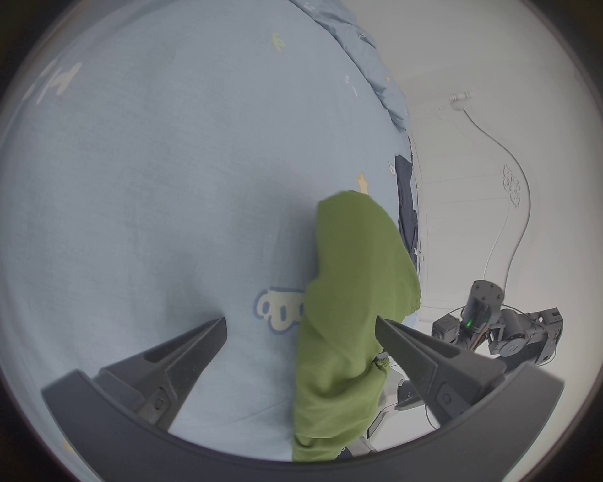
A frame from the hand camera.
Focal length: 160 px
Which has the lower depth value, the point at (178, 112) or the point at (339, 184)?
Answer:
The point at (178, 112)
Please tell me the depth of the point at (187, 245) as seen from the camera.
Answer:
Around 2.9 inches
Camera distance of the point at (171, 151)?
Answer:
Around 2.6 inches
